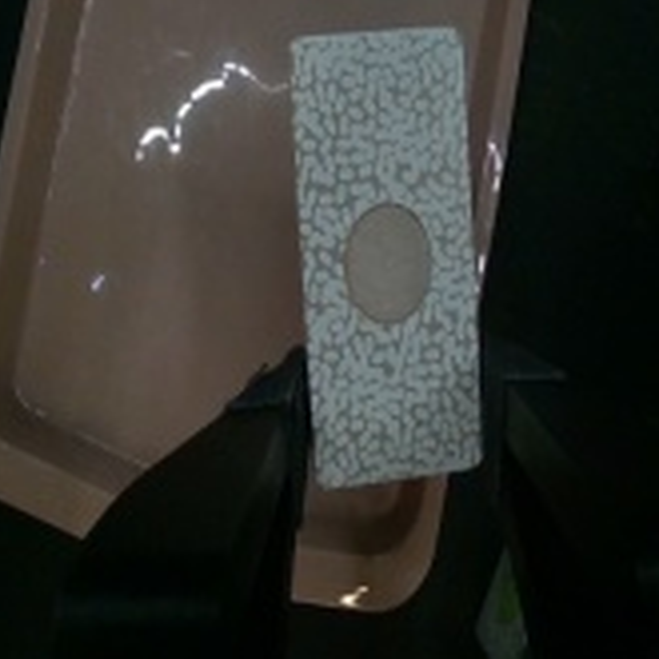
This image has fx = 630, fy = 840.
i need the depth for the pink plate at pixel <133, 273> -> 0.212 meters
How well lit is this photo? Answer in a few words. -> Dim, with dark surroundings
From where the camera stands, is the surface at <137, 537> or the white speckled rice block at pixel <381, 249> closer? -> The surface at <137, 537>
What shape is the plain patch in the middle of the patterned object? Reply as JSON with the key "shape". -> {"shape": "oval"}
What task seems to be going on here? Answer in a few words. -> Moving an object into or out of a tray
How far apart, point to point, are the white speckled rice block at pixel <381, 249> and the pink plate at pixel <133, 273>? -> 0.115 meters
